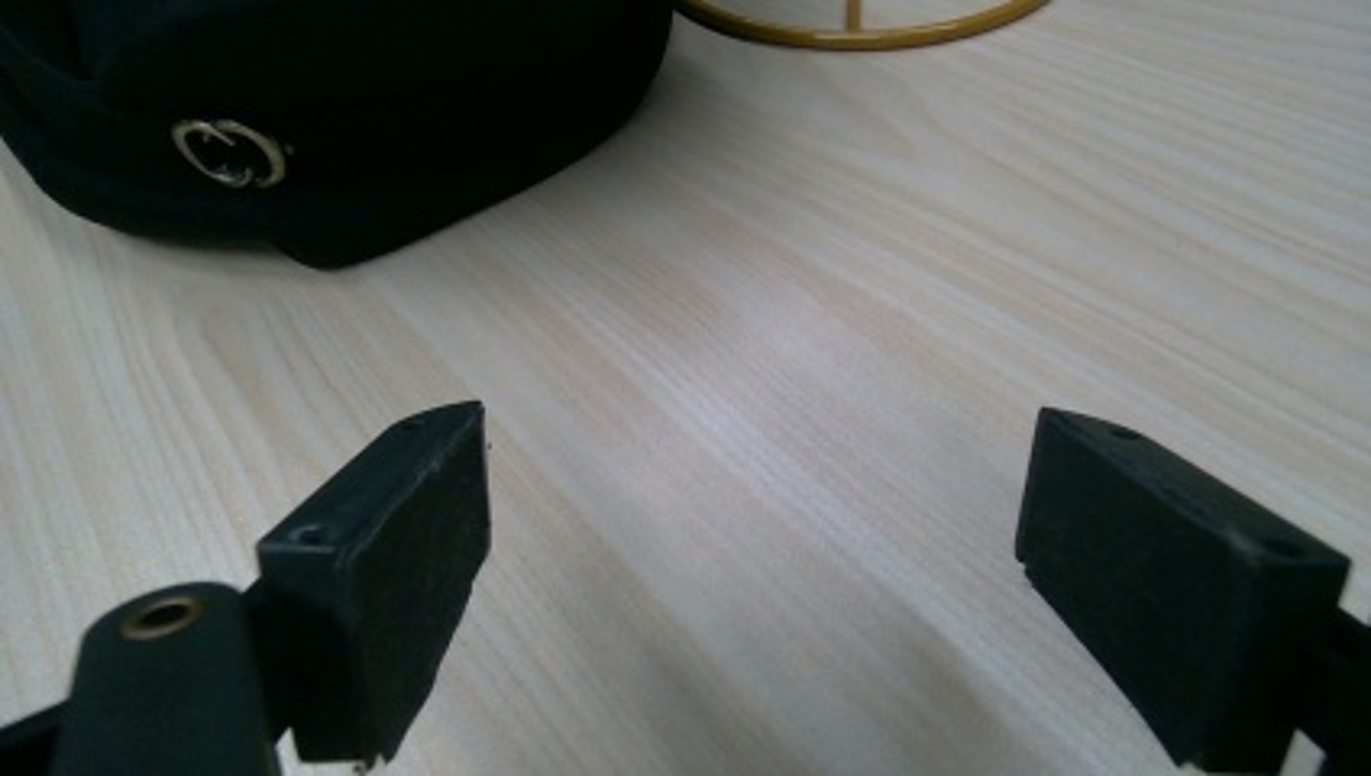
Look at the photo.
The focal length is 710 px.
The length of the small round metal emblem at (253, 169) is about 0.9 inches.
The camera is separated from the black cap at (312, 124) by 6.5 inches.
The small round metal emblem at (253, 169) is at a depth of 6.7 inches.
